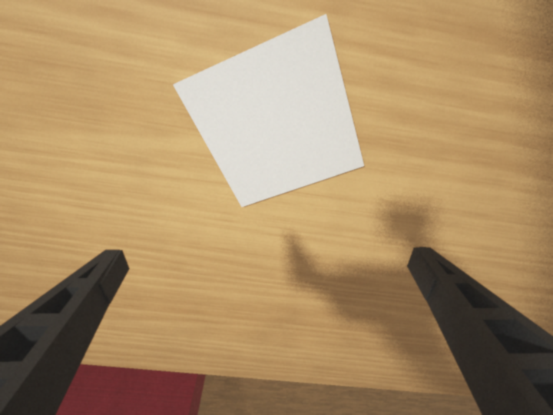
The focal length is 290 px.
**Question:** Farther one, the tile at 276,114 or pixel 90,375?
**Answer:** Pixel 90,375

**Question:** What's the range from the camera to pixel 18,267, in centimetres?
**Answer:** About 30.5 centimetres

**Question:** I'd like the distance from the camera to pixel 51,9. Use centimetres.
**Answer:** About 17.8 centimetres

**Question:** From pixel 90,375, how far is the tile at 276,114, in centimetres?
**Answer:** About 124.2 centimetres

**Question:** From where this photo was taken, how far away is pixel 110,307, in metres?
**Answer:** About 0.343 metres

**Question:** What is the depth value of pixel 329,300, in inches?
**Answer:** About 13.1 inches

